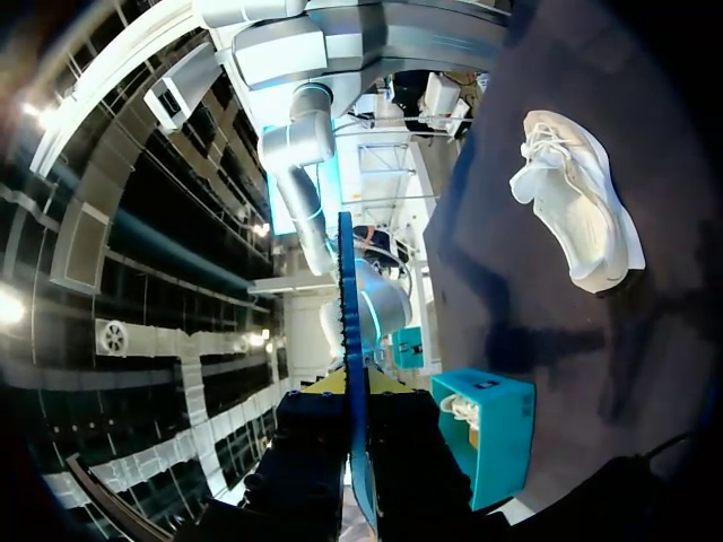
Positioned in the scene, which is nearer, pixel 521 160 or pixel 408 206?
pixel 521 160

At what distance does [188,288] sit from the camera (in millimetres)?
3822

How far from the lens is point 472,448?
578 millimetres

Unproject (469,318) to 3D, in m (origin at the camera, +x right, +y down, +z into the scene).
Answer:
(0.352, 0.137, 0.702)

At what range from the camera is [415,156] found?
312.7cm

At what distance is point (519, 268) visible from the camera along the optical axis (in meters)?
0.43

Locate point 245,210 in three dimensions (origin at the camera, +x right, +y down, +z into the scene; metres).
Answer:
(-3.003, -1.739, 5.653)

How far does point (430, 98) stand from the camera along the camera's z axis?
1783 millimetres

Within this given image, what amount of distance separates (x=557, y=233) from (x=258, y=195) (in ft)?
22.12

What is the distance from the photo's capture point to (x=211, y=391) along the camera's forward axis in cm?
394.3

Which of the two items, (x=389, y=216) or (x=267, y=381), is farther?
(x=267, y=381)

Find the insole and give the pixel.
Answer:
(347, 328)

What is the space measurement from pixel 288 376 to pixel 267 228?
4665 mm

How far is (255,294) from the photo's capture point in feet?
21.06

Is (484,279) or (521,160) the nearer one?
(521,160)

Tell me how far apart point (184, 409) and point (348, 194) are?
4919mm

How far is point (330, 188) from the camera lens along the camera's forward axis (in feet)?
6.24

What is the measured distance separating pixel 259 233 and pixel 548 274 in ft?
23.27
